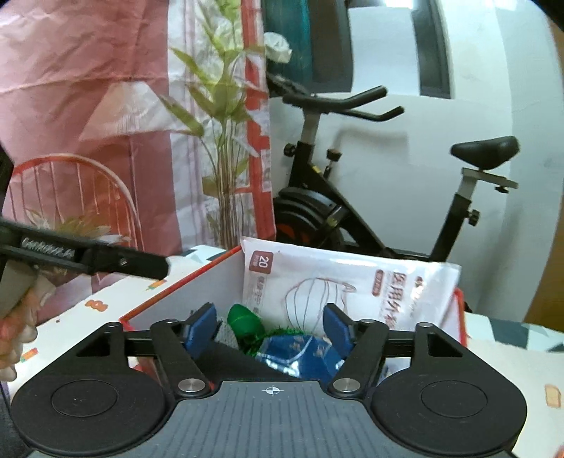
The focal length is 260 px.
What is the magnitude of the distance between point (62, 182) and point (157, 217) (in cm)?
25.0

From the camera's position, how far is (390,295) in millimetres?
267

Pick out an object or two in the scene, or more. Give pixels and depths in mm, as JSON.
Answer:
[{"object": "box", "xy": [183, 287], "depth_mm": 289}, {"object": "green toy", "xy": [245, 322], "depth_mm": 303}]

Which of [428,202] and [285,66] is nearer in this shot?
[428,202]

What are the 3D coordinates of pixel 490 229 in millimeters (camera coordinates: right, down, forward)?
(903, -68, 799)

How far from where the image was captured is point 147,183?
1.732 feet

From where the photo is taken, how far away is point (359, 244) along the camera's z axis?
2.964 ft

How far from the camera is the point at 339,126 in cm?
105.3

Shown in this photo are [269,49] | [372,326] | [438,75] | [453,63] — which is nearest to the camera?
[372,326]

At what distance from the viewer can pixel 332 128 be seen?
107.4 centimetres

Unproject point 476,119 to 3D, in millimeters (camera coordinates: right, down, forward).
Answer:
(795, -488, 699)

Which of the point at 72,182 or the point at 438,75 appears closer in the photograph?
the point at 72,182

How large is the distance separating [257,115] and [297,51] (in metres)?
0.81

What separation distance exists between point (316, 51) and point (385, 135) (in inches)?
25.14

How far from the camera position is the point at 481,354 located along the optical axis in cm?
27.7

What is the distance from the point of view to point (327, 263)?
30.6cm

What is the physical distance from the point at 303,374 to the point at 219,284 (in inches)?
6.42

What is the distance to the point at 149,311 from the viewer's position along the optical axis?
0.814 feet
